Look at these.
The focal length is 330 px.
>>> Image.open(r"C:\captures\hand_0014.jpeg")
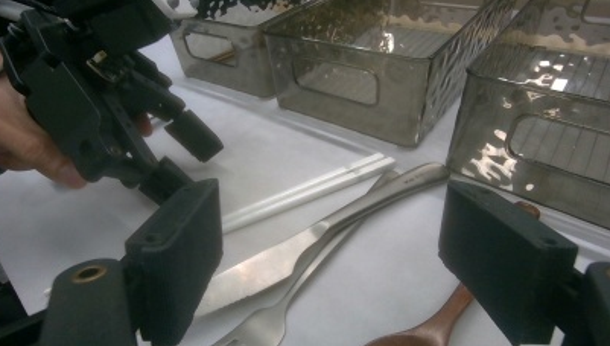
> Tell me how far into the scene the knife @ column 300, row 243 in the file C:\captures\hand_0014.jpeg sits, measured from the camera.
212 millimetres.
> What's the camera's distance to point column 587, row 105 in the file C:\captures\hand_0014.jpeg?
162 millimetres.
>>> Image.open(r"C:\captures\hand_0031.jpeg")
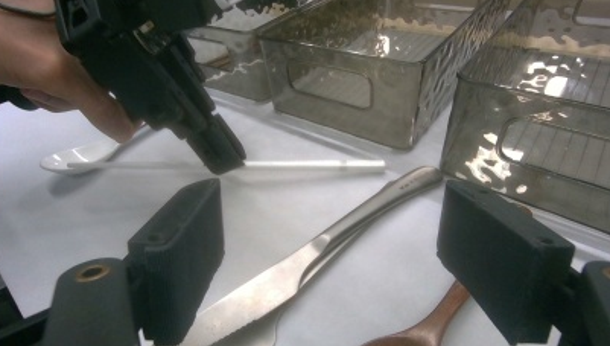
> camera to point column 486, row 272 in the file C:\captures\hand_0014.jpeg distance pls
83 millimetres.
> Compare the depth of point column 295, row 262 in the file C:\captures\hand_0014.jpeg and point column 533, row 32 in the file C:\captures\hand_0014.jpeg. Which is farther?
Point column 533, row 32 in the file C:\captures\hand_0014.jpeg.
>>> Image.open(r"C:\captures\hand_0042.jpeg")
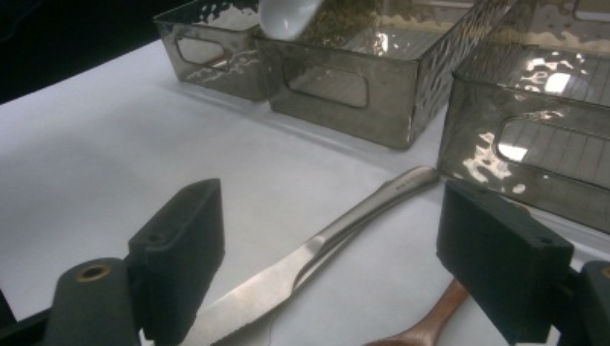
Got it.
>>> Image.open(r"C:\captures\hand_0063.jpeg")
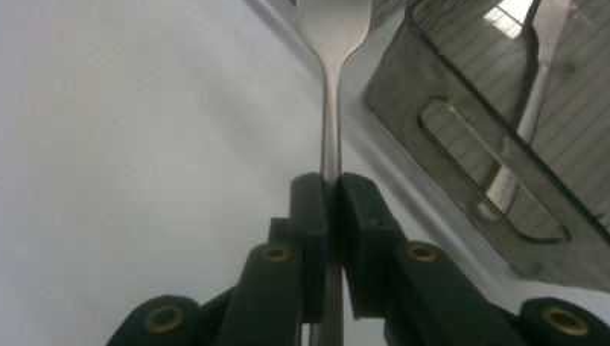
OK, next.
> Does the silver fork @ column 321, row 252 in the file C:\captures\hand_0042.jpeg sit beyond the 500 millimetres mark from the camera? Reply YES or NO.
NO.
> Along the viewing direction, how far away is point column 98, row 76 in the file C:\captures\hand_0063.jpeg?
196 millimetres.
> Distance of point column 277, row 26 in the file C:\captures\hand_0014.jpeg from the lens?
314 millimetres.
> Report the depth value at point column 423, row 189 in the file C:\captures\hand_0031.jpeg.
238 millimetres.
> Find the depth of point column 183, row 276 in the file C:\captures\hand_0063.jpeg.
177 millimetres.
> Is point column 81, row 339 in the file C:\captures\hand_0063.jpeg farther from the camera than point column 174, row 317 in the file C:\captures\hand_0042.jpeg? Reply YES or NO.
YES.
